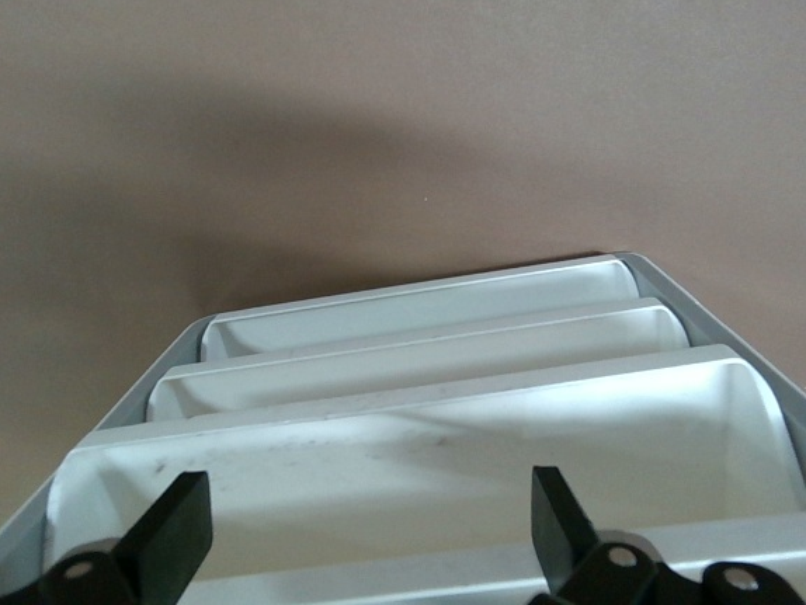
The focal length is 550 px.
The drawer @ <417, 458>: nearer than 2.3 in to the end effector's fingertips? yes
